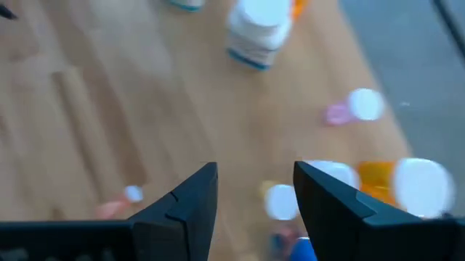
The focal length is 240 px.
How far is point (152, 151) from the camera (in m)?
0.382
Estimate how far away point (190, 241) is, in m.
0.063
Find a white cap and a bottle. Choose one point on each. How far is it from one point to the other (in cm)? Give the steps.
White cap: at (422, 181), depth ≈ 18.2 cm
Bottle: at (260, 18), depth ≈ 16.9 cm
Difference in the image plane ≈ 17.7 cm
Depth difference = 18.2 − 16.9 = 1.3 cm
Straight-line distance = √(difference in the image plane² + depth difference²) = √(17.7² + 1.3²) = 17.7 cm
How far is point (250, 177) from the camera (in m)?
0.241
